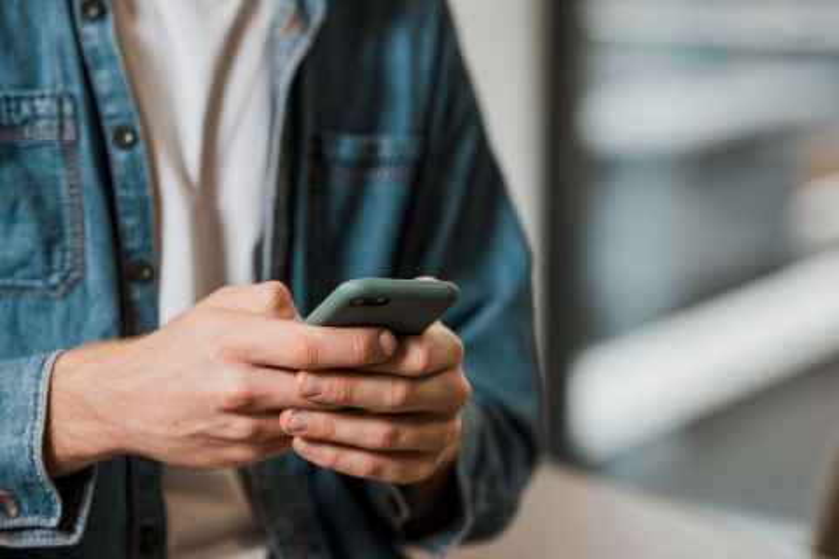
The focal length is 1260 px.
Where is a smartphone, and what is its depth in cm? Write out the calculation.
Location: (387, 304)
Endpoints: (306, 318), (457, 299)
Span in pixels = sqrt((457 - 306)**2 + (318 - 299)**2) = 152 px
Real span ~ 7.8 cm
Depth = focal length * real span / span in pixels = 1260 * 7.8 / 152 = 64.7 cm
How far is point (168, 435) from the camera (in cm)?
72.2
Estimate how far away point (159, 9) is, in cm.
86.1
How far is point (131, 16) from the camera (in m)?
0.854
